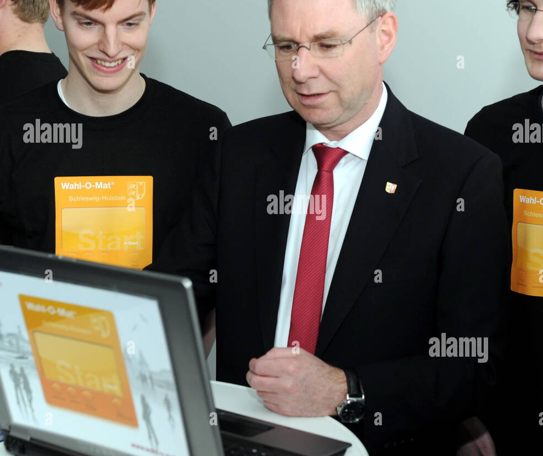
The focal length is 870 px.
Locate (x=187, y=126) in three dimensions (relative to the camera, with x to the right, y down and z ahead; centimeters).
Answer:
(-24, -29, 251)

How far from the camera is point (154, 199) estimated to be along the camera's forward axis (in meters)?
2.43

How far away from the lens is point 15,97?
2.61 metres

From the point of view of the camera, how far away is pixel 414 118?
2.09 m

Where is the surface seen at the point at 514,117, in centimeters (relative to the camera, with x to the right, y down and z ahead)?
(67, -31, 238)

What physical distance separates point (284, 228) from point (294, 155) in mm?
205

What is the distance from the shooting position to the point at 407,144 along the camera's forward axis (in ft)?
6.61

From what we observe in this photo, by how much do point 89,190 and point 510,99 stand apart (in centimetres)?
121

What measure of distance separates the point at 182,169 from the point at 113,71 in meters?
0.33

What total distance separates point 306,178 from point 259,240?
19 centimetres

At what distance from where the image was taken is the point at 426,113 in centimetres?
318

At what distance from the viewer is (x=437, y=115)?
3.16 meters

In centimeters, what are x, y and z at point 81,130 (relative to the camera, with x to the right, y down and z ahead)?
(-53, -27, 245)

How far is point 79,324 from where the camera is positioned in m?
1.28

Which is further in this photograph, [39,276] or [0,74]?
[0,74]

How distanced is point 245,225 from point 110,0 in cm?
74

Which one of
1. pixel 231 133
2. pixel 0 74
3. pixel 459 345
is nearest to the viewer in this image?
pixel 459 345

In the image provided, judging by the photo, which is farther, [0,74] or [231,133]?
[0,74]

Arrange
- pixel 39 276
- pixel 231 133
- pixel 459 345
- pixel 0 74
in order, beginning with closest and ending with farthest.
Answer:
pixel 39 276 → pixel 459 345 → pixel 231 133 → pixel 0 74

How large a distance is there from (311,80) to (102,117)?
2.49ft

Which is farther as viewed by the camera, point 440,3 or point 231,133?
point 440,3

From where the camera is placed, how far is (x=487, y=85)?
10.1ft

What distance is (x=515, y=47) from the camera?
301cm
